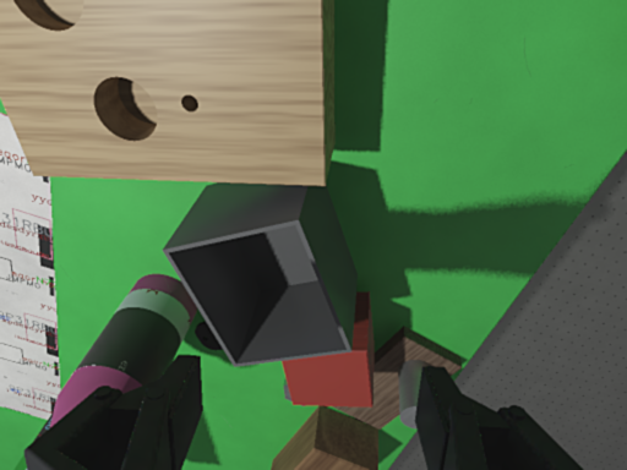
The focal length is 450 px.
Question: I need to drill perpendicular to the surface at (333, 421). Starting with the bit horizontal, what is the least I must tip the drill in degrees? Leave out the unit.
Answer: 0

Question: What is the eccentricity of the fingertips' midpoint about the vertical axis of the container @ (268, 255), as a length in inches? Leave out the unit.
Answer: 1.3

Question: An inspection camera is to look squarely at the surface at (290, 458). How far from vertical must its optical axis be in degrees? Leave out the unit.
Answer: 90

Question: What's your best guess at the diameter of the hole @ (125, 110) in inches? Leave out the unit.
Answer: 1.0

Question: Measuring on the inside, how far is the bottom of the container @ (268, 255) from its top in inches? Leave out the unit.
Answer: 2.3

